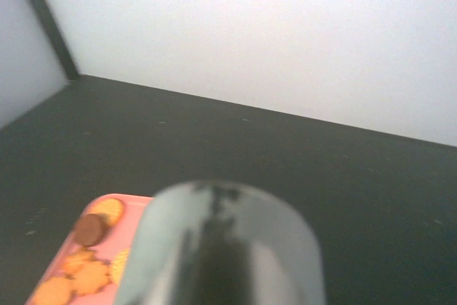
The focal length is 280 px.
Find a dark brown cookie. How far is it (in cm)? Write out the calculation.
Location: (91, 226)
Edges: (74, 230), (107, 230)
Span in the image = 107 - 74 = 33 px
True span ≈ 4.5 cm
Distance = focal length · true span / span in the image = 280 · 4.5 / 33 = 38.2 cm
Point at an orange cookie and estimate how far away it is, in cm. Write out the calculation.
Location: (53, 292)
Edges: (35, 292), (72, 292)
Span in the image = 72 - 35 = 37 px
True span ≈ 4.2 cm
Distance = focal length · true span / span in the image = 280 · 4.2 / 37 = 31.8 cm
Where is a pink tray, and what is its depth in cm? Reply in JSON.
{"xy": [117, 241], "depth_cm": 38.3}
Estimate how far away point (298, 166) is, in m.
0.477
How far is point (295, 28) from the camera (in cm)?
48.6
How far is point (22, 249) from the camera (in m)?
0.383
